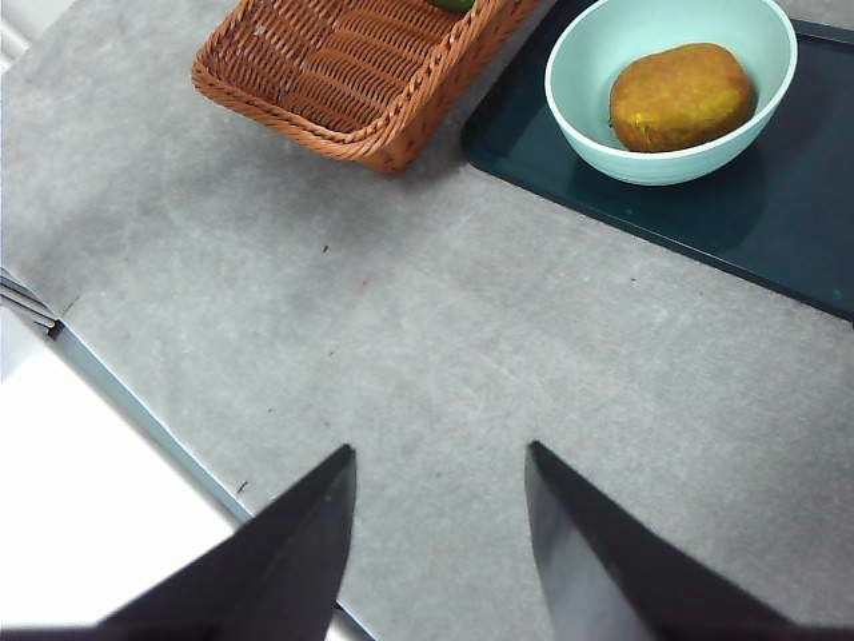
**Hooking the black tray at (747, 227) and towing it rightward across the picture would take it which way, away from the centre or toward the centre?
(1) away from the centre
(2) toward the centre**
1

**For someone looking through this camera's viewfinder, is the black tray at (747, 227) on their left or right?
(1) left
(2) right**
2

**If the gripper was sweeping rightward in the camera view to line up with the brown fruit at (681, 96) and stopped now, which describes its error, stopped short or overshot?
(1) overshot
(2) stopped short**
2

